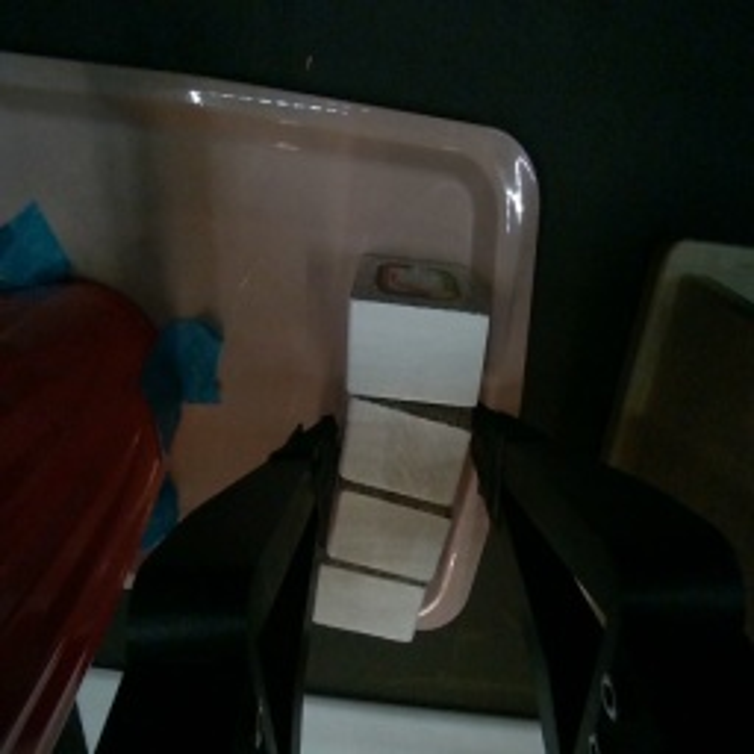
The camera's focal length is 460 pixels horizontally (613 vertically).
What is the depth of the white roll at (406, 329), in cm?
12.1
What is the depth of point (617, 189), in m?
0.147
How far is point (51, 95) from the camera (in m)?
0.135
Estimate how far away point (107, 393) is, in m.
0.128
